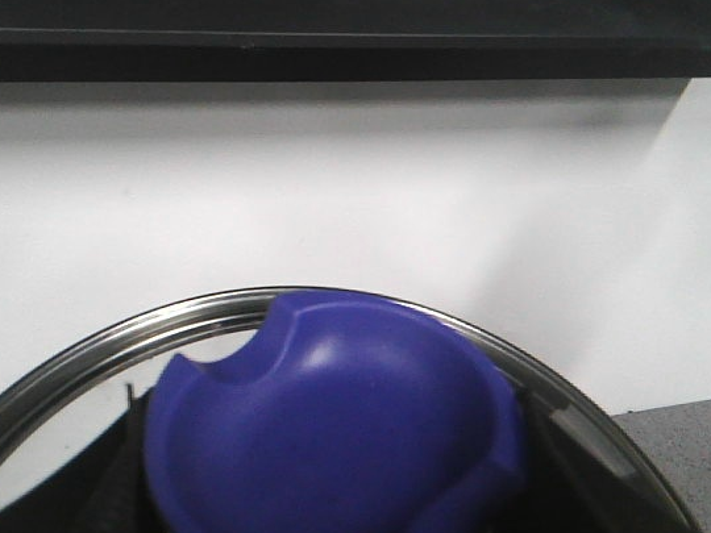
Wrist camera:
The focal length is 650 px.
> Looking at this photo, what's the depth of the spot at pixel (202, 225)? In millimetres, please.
~380 millimetres.
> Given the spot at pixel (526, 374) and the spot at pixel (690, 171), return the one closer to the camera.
The spot at pixel (526, 374).
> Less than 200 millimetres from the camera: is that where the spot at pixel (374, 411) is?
Yes.
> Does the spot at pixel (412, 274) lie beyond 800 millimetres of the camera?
No.
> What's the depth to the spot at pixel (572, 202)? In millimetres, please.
~455 millimetres.
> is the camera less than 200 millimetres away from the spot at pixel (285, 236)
No.
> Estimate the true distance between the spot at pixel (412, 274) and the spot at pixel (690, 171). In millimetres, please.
~217 millimetres.
